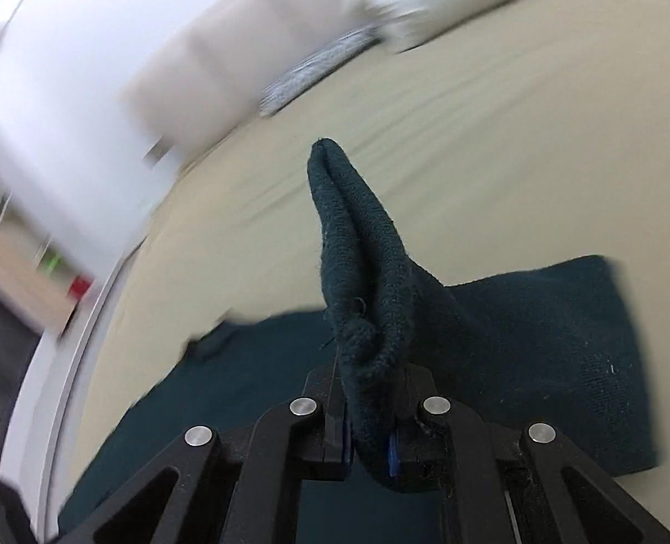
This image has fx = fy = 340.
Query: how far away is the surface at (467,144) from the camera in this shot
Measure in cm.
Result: Approx. 35.5 cm.
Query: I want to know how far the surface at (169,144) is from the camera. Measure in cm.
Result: Approx. 172.5 cm.
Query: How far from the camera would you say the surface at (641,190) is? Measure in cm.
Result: Approx. 18.3 cm.
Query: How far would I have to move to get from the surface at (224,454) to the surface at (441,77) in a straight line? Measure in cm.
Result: Approx. 63.1 cm.
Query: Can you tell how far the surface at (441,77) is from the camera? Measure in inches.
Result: Approx. 20.6 in.
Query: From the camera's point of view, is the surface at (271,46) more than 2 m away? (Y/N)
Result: N.
